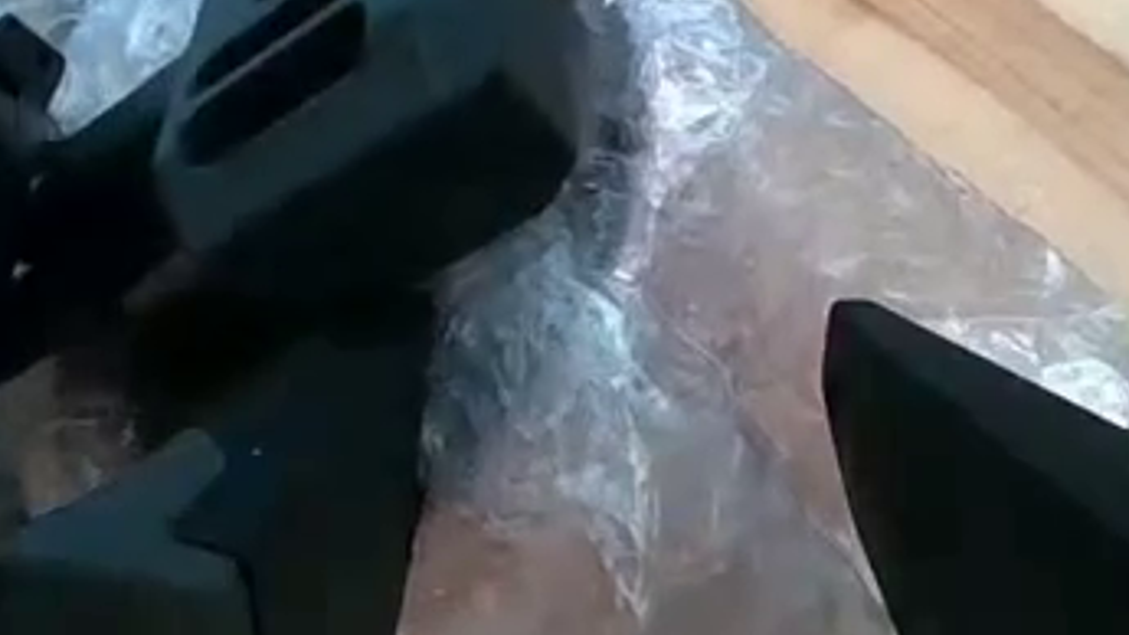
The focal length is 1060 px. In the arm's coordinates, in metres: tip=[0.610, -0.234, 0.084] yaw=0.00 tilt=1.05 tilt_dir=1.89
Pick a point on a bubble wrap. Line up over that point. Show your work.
Bubble wrap: at (607, 410)
Going straight down, the gripper lands at: (879, 556)
Offset right in the image ≈ -0.005 m
Offset up in the image ≈ -0.006 m (measured parallel to the ground, though from here the point appears above the landing spot)
Image right, in the arm's axes = (cos(yaw), sin(yaw)) = (cos(0.00), sin(0.00)) = (1.000, 0.000)
Image up, in the arm's axes = (-sin(yaw), cos(yaw)) = (0.000, 1.000)
Move = offset right × image right + offset up × image up = -0.005 × (1.000, 0.000) + (-0.006) × (0.000, 1.000) = (-0.005, -0.006) m
Target = tip + move = (0.610, -0.234) + (-0.005, -0.006) = (0.605, -0.240) m
Length of the move = √((-0.005)² + (-0.006)²) = 0.008 m
Lined up before the move (within 0.02 m)? 0.008 < 0.02, so yes
